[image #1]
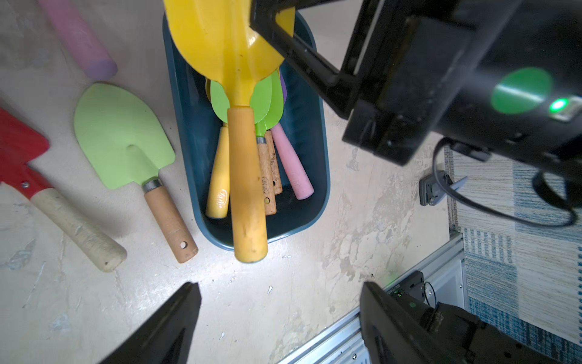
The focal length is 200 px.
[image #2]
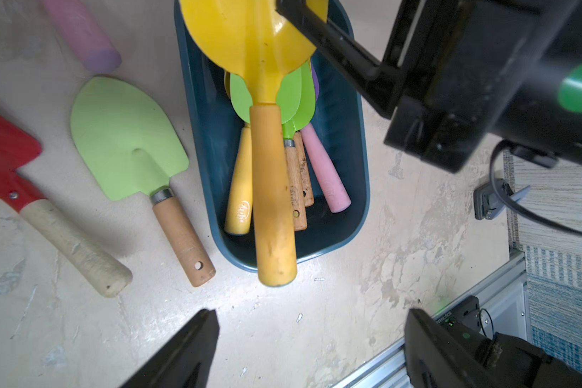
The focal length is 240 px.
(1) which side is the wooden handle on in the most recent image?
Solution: left
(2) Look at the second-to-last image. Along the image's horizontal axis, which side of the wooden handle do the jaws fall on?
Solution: right
